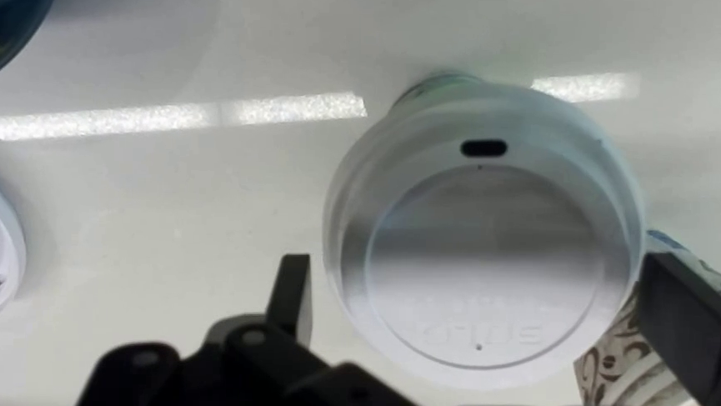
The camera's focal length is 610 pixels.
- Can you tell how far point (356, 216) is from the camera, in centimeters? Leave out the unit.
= 15.3
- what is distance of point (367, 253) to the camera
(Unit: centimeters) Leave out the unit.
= 15.4
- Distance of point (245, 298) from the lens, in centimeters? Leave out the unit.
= 31.9
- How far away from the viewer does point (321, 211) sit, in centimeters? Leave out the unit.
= 29.6
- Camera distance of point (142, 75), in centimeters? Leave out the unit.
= 27.5
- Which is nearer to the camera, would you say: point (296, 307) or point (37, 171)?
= point (296, 307)
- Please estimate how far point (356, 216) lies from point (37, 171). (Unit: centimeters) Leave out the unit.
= 21.2
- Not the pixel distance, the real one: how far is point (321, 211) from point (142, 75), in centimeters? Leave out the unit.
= 10.2
